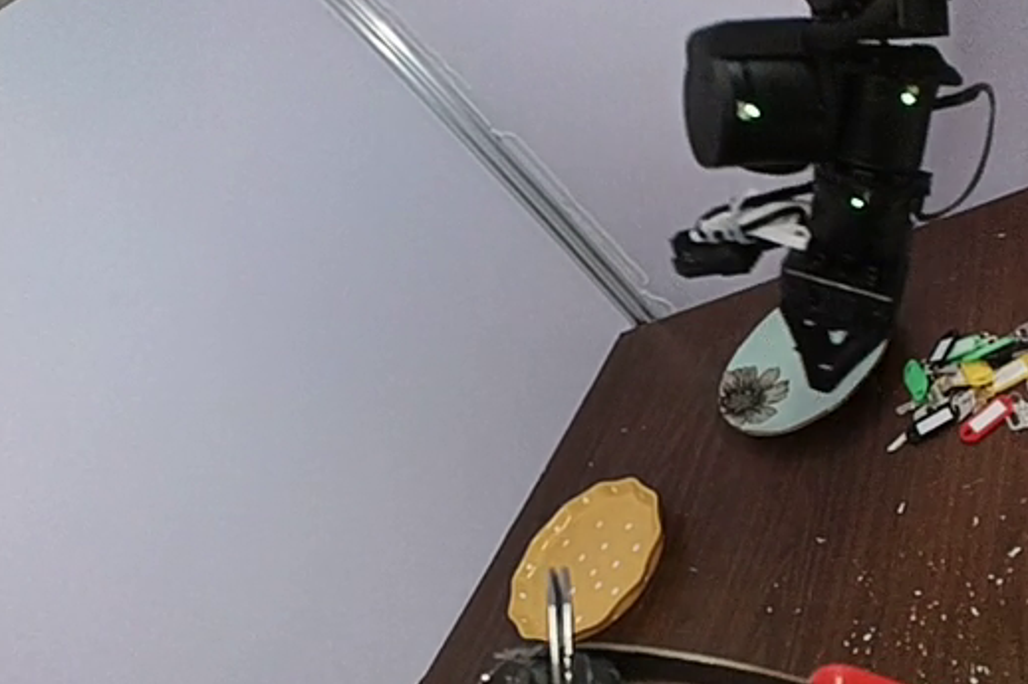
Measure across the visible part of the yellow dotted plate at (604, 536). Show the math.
True size: about 19.5 cm
Opposite edges: (523, 636), (654, 492)
Size in pixels = sqrt((654 - 523)^2 + (636 - 492)^2) = 195 px
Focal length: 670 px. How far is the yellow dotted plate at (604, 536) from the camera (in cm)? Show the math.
Depth = focal length * true size / size in pixels = 670 * 19.5 / 195 = 67.0 cm
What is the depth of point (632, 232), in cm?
96.4
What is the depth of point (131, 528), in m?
0.57
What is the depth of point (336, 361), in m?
0.75
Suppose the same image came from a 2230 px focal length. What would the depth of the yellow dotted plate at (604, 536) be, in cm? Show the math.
Depth = focal length * true size / size in pixels = 2230 * 19.5 / 195 = 223.0 cm
